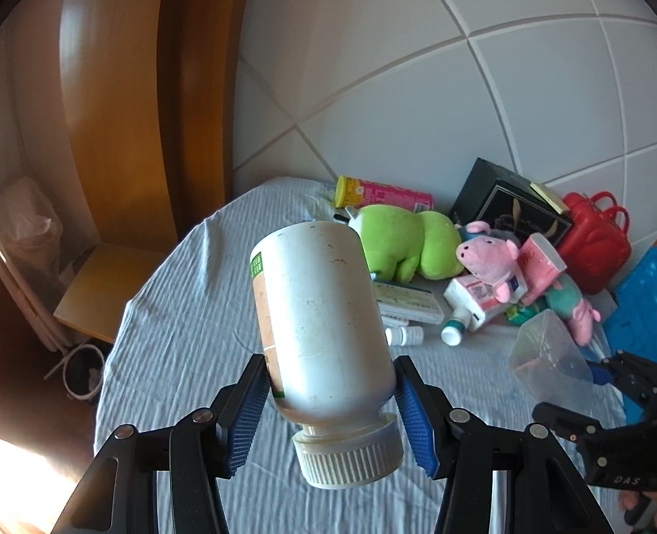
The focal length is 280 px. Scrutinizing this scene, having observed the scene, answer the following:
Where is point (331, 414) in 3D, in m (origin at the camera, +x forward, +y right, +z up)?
(0.083, 0.001, -0.048)

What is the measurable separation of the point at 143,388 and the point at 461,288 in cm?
49.3

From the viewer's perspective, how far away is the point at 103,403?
0.239m

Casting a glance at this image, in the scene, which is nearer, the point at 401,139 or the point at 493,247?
the point at 493,247

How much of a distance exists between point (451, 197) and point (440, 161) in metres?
0.106

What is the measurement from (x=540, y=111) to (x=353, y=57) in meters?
0.445

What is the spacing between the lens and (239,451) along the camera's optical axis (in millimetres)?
68

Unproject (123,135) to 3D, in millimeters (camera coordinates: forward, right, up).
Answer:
(422, -423, 282)

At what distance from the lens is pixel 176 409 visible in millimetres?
266

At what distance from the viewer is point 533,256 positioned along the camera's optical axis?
1.352 ft

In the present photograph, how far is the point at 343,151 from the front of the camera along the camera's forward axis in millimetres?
608

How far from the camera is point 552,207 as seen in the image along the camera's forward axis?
1.591 feet

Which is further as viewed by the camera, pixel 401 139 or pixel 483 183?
pixel 401 139

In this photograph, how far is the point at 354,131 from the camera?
57.0 centimetres

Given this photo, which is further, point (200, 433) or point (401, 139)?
point (401, 139)

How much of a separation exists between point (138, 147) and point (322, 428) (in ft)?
2.019

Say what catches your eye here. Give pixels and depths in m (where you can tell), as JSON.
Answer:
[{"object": "large white plastic bottle", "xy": [321, 313], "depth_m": 0.094}, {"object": "blue container", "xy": [646, 313]}]

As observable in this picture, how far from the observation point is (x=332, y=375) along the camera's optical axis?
0.283 feet
